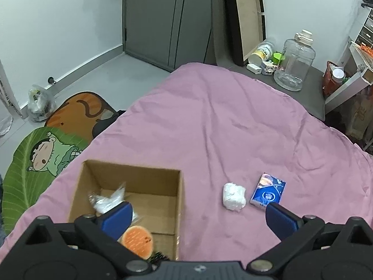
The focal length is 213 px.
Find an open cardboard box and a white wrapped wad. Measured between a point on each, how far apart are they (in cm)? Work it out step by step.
Open cardboard box: at (156, 174), depth ≈ 30.0 cm
White wrapped wad: at (234, 196), depth ≈ 34.9 cm
Offset in the image plane ≈ 12.7 cm
Depth offset = 34.9 - 30.0 = 4.9 cm
Total distance = √(offset in the image plane² + depth offset²) = √(12.7² + 4.9²) = 13.6 cm
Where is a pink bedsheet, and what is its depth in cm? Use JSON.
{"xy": [230, 122], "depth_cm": 48.5}
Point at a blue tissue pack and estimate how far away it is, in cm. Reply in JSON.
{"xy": [267, 193], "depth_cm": 37.6}
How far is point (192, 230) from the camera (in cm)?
33.4
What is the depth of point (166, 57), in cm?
131.7
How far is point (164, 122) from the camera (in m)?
0.459
